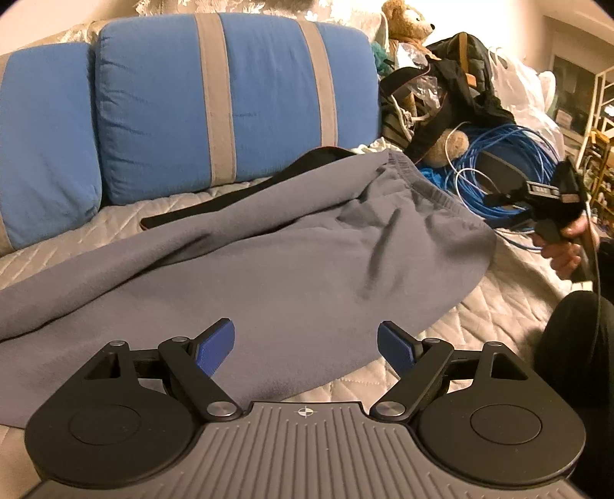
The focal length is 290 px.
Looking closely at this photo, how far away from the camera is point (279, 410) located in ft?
0.20

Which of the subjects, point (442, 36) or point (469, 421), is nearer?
point (469, 421)

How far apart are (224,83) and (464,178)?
52.2cm

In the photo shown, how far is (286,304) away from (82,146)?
375 mm

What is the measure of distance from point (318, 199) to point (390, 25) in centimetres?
85.6

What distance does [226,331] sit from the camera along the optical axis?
120 millimetres

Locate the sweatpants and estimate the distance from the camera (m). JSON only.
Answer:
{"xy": [291, 261], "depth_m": 0.304}

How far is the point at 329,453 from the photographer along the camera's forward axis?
0.156ft

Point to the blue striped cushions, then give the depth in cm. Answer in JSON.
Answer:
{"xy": [230, 100], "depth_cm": 40.0}

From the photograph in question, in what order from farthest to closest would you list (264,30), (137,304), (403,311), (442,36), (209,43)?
(442,36), (264,30), (209,43), (403,311), (137,304)

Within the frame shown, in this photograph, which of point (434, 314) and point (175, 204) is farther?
point (175, 204)

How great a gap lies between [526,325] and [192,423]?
1.217ft

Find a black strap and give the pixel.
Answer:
(228, 200)

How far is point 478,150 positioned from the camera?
556 mm

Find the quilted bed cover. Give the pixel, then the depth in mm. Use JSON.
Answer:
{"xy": [499, 307], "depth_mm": 288}

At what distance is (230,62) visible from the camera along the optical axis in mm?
378

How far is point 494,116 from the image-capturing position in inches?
20.11

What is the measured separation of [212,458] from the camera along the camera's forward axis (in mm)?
44

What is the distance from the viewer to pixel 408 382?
71 millimetres

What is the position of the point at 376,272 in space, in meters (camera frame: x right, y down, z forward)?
(0.078, 0.015, 0.306)

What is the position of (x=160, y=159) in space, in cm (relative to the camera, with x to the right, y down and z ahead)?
(-21.9, -15.1, 37.7)

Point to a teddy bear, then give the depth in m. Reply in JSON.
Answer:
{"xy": [406, 23], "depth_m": 0.687}
